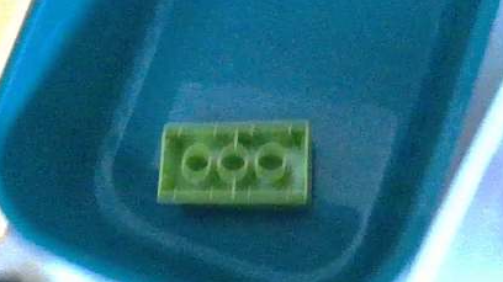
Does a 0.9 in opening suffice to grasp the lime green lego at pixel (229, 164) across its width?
No.

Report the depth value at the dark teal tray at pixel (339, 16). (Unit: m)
0.231 m.

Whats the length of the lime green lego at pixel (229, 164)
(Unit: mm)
64 mm.

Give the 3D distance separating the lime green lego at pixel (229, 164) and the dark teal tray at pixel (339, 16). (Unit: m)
0.091 m.

